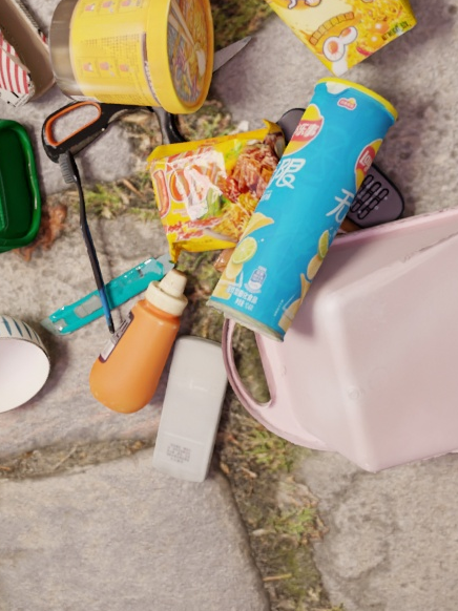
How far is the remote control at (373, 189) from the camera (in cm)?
85.3
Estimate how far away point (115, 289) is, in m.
0.96
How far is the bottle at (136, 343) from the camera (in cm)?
93.8
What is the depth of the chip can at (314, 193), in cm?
78.8
